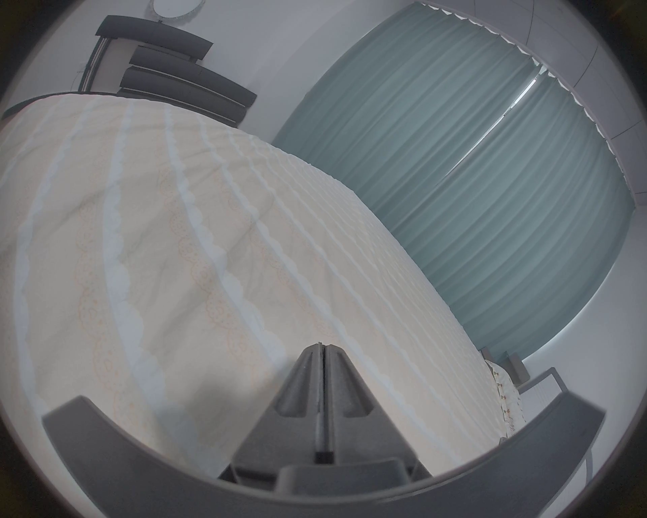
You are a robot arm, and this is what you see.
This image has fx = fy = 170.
Seen from the camera, point (308, 219) lies at a depth of 30.6 centimetres.
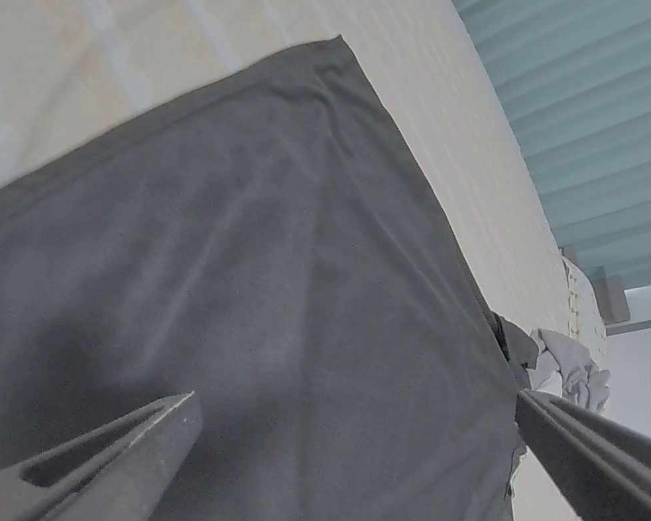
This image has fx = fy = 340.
Seen from the camera, point (83, 205) lies at a depth of 13.2 centimetres.
